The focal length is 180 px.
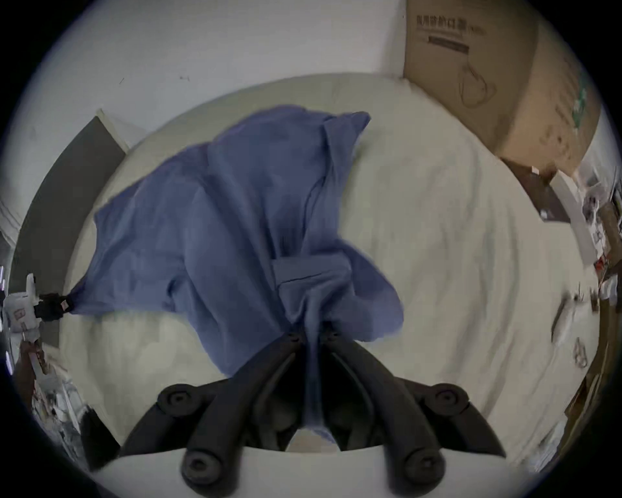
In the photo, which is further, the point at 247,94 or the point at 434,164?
the point at 247,94

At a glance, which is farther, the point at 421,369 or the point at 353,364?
the point at 421,369

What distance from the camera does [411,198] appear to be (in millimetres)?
169

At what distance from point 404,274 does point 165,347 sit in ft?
0.800

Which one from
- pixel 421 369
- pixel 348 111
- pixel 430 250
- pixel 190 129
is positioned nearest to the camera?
pixel 421 369

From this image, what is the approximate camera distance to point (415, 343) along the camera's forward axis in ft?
0.375

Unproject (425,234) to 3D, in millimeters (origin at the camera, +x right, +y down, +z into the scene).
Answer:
(107, -13, 150)

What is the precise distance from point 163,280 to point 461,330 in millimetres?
285

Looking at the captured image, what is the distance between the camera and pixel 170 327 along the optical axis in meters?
0.142

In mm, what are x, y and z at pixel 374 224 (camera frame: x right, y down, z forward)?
(59, -23, 161)

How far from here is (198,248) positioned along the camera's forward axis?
149 millimetres

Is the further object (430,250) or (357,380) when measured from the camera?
(430,250)

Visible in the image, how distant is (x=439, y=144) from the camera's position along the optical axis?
0.206m

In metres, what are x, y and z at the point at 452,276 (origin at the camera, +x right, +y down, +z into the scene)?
(0.124, 0.024, 0.130)

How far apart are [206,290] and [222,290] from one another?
16mm

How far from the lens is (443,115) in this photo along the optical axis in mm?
255

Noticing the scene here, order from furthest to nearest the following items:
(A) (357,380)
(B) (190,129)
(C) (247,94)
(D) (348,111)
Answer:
(C) (247,94), (B) (190,129), (D) (348,111), (A) (357,380)

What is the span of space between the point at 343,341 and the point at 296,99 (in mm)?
448

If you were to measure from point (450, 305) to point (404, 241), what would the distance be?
69mm

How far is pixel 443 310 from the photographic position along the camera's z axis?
0.120 metres

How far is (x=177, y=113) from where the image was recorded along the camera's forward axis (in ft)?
1.867

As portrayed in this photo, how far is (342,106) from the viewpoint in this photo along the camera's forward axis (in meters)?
0.278

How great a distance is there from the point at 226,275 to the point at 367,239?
0.123 meters
